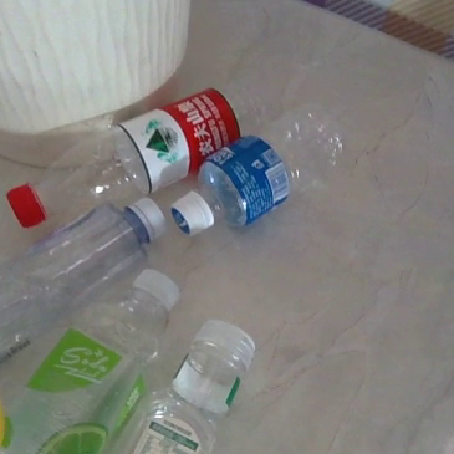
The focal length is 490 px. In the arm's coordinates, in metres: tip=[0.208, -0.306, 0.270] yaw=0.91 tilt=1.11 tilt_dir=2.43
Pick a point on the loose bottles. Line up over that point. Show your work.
Loose bottles: pixel (37, 292)
Going straight down, the gripper lands: below the picture
Offset right in the picture ≈ -0.118 m
Offset up in the picture ≈ 0.129 m
Picture right, in the arm's axes = (cos(yaw), sin(yaw)) = (cos(0.91), sin(0.91)) = (0.614, 0.790)
Picture up, in the arm's axes = (-sin(yaw), cos(yaw)) = (-0.790, 0.614)
Move = offset right · picture right + offset up · picture up = -0.118 · (0.614, 0.790) + 0.129 · (-0.790, 0.614) = (-0.174, -0.014) m
Goal = tip + move = (0.208, -0.306) + (-0.174, -0.014) = (0.034, -0.320) m
Length of the move = √((-0.174)² + (-0.014)²) = 0.175 m
Lined up already (within 0.02 m)? 0.175 ≥ 0.02, so no
